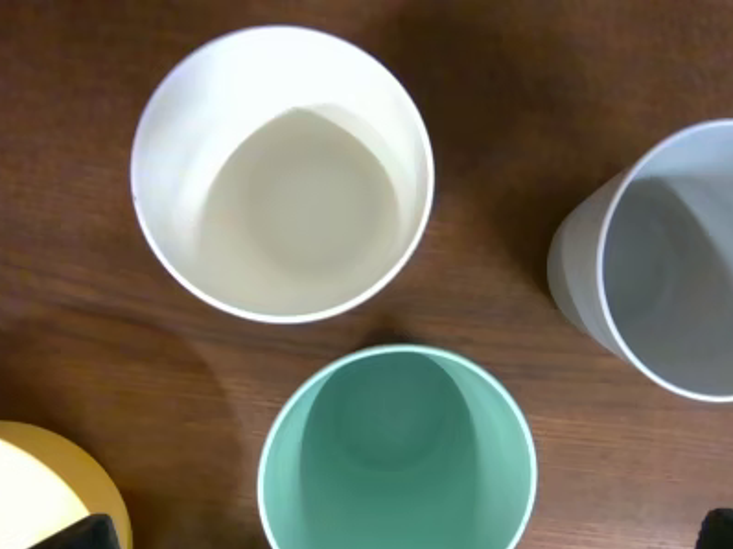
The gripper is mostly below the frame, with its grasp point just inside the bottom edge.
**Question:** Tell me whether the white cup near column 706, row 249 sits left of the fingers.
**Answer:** no

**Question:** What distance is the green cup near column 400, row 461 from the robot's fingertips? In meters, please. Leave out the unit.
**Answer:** 0.153

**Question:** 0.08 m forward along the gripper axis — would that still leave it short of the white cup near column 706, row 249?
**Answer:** yes

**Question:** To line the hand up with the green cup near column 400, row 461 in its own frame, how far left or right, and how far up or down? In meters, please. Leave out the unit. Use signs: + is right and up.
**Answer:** -0.006, -0.084

